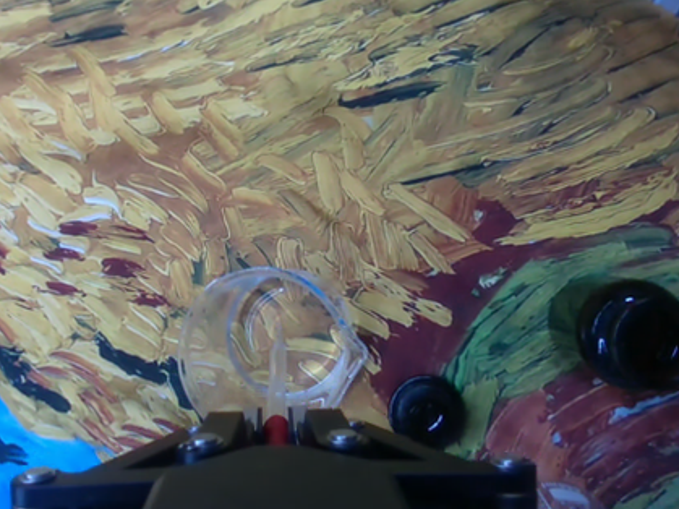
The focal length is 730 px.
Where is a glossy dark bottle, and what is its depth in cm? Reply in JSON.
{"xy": [623, 323], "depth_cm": 33.9}
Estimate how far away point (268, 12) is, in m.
0.468
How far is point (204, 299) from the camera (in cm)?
46.4
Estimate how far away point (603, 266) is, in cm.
43.6
